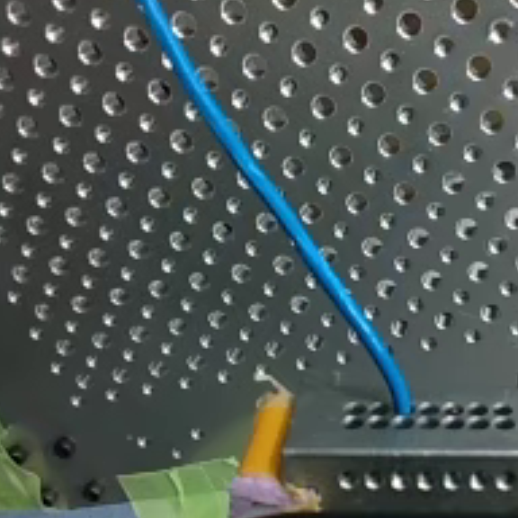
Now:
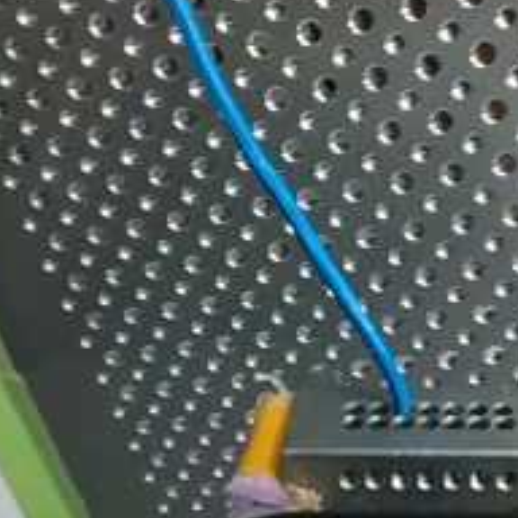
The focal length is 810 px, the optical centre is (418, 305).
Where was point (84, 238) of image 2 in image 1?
out of view
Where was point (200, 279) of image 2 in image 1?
[81, 133]
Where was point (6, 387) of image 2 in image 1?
out of view
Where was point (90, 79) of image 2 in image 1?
out of view
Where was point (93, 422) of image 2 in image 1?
out of view
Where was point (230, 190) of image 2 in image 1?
[100, 24]
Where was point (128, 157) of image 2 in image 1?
out of view
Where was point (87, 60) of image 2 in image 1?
out of view
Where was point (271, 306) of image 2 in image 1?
[160, 158]
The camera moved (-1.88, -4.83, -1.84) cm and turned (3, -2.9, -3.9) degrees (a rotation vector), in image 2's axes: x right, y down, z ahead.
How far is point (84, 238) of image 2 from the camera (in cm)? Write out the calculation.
Same point in image 1: out of view, so can't triangulate
Depth by eye ≈ 35.6 cm
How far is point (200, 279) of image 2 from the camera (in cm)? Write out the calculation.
Same point in image 1: (81, 133)
Lens distortion: small
With the camera's turn undone = (81, 133) rotated by (-3, 2.9, 3.9) degrees = (142, 159)
Disparity in y = 159 - 279 = -120 px
Pixels from centre = 159 - 305 = -146 px
Depth = (focal length · move down - pixels from centre · move ahead) / disparity = (810 · (-4.83) - (-146) · (-1.84)) / (-120) = (-3912.3 - 268.64) / (-120) = -4180.94 / (-120) = 34.8 cm
